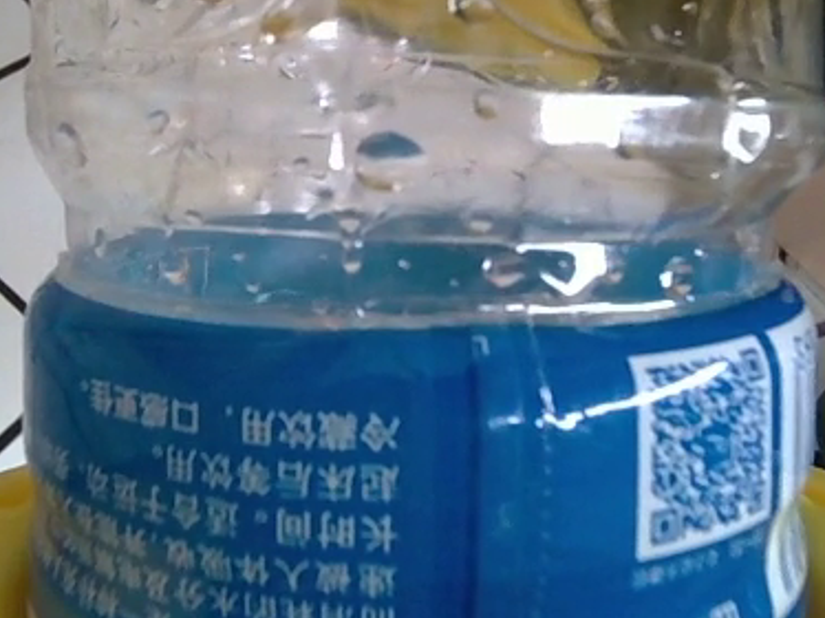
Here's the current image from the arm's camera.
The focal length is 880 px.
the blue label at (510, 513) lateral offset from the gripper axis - right by 5 mm
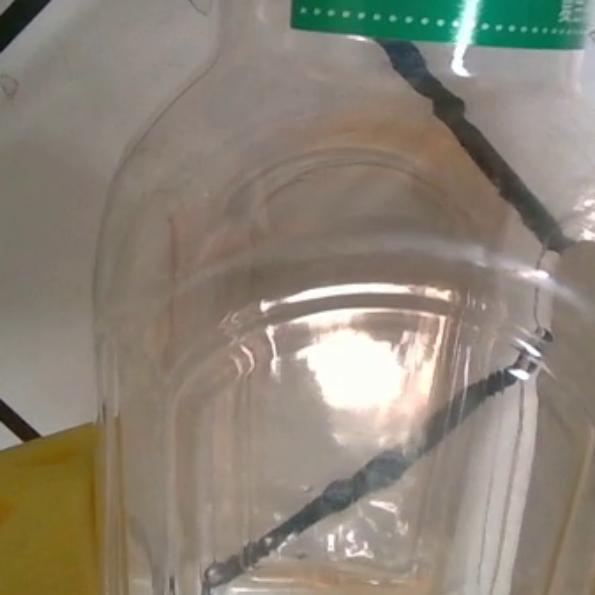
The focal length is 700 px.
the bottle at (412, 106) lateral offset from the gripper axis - right by 9 mm
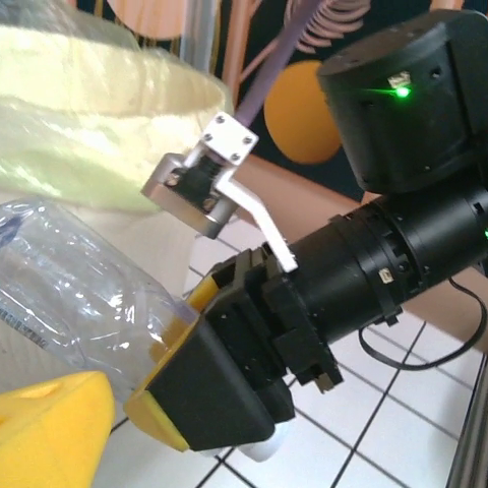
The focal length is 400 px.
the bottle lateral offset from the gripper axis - left by 119 mm
